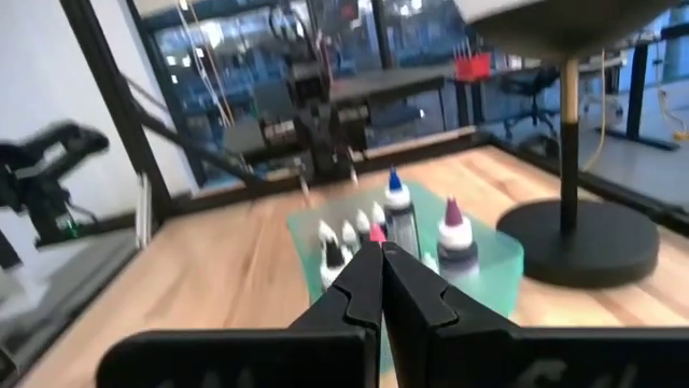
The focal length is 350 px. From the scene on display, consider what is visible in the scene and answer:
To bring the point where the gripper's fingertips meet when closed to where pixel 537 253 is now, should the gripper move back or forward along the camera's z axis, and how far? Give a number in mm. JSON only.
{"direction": "forward", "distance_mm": 242}

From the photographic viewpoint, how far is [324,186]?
74.2 centimetres

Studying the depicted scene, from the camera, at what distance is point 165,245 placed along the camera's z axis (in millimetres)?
631

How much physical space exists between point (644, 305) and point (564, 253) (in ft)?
0.234

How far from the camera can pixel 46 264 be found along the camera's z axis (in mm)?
649

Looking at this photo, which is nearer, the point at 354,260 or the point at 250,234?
the point at 354,260

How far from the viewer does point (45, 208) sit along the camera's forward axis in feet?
2.377

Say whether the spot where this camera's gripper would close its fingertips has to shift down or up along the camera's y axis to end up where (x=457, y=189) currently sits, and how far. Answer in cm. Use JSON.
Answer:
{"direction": "up", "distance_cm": 3.0}

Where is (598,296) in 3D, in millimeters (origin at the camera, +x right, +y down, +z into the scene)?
(225, 92, 317)

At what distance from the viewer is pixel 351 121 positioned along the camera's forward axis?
0.585 m

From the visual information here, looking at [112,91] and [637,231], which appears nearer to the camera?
[637,231]

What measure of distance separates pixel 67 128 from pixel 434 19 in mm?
2533

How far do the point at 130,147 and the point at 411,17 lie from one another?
251.9cm

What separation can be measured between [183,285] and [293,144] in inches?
10.39

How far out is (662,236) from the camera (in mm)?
372

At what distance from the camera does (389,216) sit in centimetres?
39.1

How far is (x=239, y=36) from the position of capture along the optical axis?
3.092m

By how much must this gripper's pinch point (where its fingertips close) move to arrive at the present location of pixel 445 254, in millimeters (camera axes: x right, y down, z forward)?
(69, 31, 187)

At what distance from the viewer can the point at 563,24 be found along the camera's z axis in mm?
271

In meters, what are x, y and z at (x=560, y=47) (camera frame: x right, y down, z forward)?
(0.173, -0.122, 0.288)

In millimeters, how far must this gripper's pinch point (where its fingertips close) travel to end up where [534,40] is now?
274

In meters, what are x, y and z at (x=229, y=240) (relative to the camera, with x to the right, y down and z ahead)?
(-0.203, 0.076, 0.589)

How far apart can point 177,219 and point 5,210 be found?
0.302 m

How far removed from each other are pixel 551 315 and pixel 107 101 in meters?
0.764

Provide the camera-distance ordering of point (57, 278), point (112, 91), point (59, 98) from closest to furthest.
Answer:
point (57, 278) < point (112, 91) < point (59, 98)

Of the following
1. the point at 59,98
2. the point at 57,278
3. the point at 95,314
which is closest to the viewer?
the point at 95,314

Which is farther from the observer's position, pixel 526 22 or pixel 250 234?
pixel 250 234
